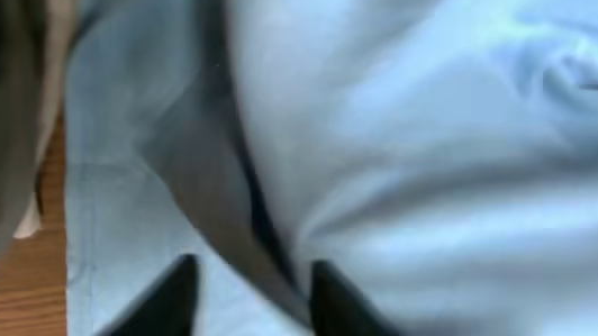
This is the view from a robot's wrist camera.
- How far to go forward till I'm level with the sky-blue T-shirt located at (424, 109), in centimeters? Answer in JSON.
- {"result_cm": 11.9}
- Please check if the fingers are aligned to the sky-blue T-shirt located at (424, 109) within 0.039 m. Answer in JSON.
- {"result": false}
